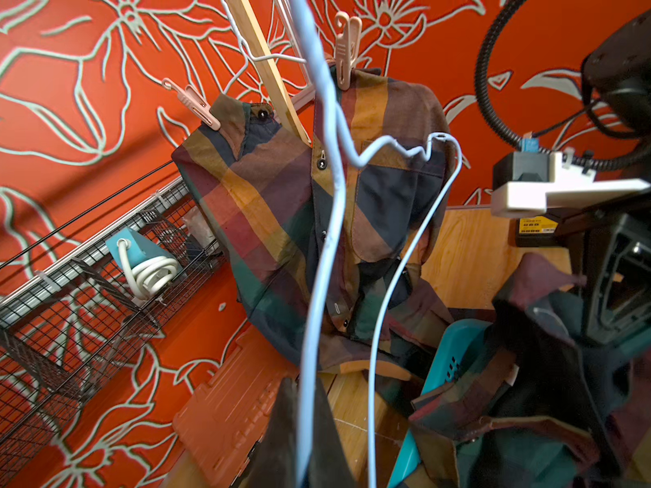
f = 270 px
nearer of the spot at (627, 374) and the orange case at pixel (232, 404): spot at (627, 374)
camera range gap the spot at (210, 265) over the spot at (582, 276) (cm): 22
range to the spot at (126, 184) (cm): 46
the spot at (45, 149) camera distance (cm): 37
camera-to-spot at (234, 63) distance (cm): 61
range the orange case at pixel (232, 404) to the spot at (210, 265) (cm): 25
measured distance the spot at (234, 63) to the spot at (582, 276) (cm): 70
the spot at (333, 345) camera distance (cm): 46
